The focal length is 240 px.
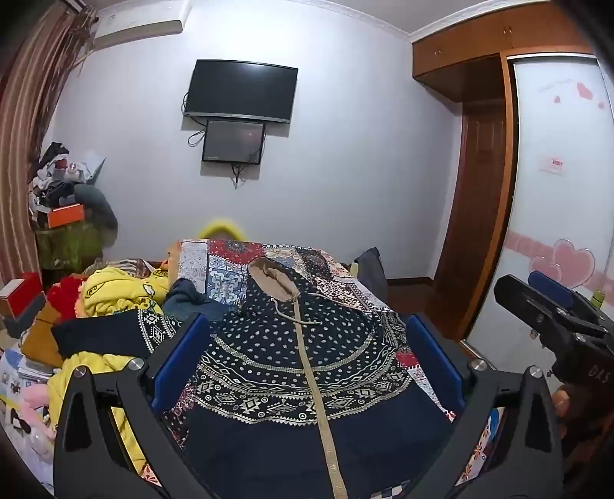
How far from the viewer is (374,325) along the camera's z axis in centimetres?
61.4

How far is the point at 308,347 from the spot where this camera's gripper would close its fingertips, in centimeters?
42.8

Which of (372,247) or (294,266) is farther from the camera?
(372,247)

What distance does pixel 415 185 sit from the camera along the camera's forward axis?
1996 millimetres

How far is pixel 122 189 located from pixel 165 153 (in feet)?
1.42

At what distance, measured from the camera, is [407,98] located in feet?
5.54

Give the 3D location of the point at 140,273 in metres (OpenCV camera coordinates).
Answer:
(-0.767, 0.111, 0.879)

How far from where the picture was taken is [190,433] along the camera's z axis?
0.26 metres

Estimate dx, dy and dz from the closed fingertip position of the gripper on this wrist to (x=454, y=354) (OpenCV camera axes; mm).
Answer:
(59, 8, -56)

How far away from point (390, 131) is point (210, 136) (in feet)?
4.74

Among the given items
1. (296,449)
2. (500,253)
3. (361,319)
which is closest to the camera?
(296,449)

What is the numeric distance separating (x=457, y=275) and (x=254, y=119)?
2285mm

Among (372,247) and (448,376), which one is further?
(372,247)

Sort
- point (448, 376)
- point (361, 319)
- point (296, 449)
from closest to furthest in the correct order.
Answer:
point (448, 376) → point (296, 449) → point (361, 319)

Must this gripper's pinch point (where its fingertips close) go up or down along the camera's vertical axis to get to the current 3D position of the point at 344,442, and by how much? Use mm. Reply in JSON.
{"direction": "down", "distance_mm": 233}

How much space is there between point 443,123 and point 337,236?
1644 millimetres

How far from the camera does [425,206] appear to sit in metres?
2.10

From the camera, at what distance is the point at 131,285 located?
0.51 metres

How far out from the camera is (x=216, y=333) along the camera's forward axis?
513 mm

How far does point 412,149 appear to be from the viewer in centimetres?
186.7

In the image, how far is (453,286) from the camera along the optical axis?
206.0 cm

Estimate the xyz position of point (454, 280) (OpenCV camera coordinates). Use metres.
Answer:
(1.499, 0.314, 2.055)

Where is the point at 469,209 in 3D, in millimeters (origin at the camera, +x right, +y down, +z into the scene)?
(1579, -386, 1896)

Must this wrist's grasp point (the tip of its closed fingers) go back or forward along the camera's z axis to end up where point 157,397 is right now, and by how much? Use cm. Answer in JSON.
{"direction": "back", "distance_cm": 7.4}

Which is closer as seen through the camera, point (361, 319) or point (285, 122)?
point (361, 319)

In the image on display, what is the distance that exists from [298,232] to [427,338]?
1740 millimetres

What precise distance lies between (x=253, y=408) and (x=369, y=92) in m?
2.10
